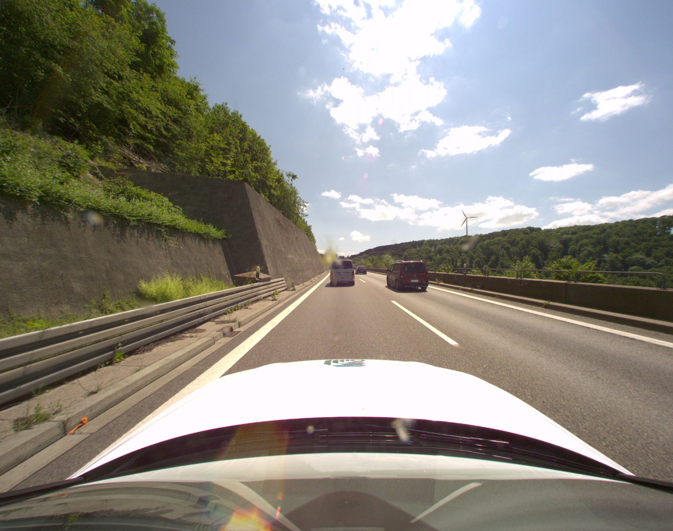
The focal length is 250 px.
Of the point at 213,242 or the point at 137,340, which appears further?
the point at 213,242

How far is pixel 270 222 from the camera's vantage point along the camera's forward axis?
16274 millimetres

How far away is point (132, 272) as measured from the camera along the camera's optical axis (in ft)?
20.3

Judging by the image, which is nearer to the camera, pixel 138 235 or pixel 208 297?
pixel 208 297

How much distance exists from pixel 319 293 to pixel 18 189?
11003mm

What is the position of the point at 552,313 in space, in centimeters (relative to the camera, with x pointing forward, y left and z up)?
(764, -642, -149)

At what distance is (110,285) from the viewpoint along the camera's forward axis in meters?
5.47

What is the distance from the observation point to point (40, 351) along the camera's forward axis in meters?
2.72

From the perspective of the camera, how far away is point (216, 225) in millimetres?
12182

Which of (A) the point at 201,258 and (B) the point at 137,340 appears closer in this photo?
(B) the point at 137,340

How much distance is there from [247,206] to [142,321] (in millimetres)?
9633

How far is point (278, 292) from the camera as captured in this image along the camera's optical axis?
41.8 feet

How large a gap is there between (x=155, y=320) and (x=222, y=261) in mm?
7246

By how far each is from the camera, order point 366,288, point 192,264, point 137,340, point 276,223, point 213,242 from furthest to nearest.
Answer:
point 276,223, point 366,288, point 213,242, point 192,264, point 137,340

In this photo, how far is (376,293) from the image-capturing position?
1372cm

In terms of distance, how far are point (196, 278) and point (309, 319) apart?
4.53 meters

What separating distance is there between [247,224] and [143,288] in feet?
22.7

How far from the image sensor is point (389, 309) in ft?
28.7

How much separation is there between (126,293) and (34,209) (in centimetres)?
216

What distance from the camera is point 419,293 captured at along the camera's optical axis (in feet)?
44.0

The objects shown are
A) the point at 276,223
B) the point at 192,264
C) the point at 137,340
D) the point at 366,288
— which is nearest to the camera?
the point at 137,340

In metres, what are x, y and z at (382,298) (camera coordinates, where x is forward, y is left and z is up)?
(11.87, -1.95, -1.59)

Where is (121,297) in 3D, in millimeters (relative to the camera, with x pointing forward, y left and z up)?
(5679, 4952, -742)
